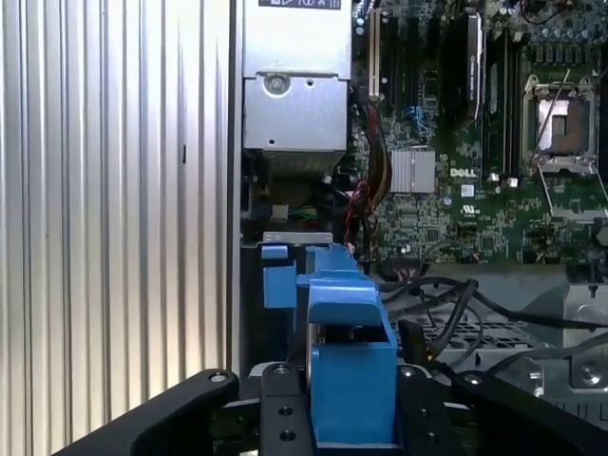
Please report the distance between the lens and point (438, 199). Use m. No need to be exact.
0.38
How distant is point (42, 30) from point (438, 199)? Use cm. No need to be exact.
43
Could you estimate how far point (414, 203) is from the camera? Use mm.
379
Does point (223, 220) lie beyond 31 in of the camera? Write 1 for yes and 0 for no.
0
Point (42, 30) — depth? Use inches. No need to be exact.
15
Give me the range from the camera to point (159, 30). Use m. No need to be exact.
0.38
